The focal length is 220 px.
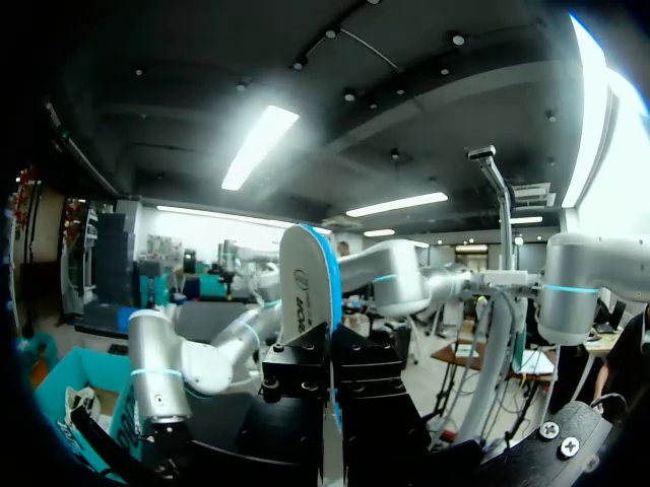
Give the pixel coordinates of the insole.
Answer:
(310,294)

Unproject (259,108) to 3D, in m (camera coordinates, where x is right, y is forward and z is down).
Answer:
(-0.886, 2.129, -1.747)

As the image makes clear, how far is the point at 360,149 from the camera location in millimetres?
2967

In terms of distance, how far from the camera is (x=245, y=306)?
2.18 metres

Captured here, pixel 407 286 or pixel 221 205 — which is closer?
pixel 407 286

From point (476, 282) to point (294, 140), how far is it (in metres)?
2.98

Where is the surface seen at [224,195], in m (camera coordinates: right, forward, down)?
(-2.425, 4.375, -1.234)

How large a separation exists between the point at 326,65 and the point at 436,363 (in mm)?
3709

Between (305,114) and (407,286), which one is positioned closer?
(407,286)

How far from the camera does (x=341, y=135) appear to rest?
89.04 inches

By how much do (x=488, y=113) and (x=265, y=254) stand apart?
9.395ft

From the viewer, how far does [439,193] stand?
3.19 metres

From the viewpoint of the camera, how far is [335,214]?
546.7cm

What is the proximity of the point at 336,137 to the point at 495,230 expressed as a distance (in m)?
3.97

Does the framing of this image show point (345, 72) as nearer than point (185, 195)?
Yes

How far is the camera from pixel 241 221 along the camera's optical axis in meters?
4.93

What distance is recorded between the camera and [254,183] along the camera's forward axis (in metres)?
4.07

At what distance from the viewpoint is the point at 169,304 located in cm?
159.9
